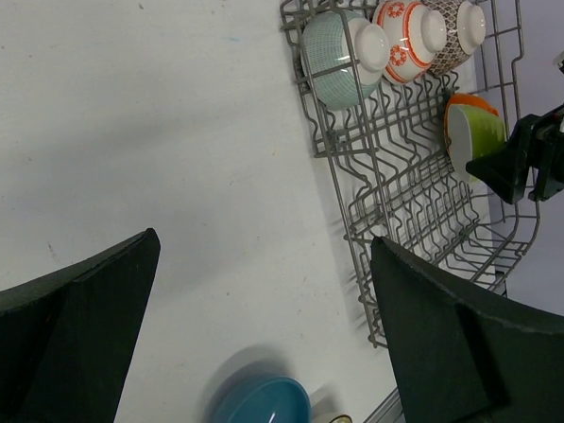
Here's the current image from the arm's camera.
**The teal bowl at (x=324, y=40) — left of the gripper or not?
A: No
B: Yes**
A

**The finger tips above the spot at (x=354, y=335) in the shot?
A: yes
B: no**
A

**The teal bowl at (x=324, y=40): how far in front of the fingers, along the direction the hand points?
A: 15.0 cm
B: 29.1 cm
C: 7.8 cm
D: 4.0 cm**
B

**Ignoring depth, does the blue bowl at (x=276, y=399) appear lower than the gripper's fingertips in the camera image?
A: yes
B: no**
A

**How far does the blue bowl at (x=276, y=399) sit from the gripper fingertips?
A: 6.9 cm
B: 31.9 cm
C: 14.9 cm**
B

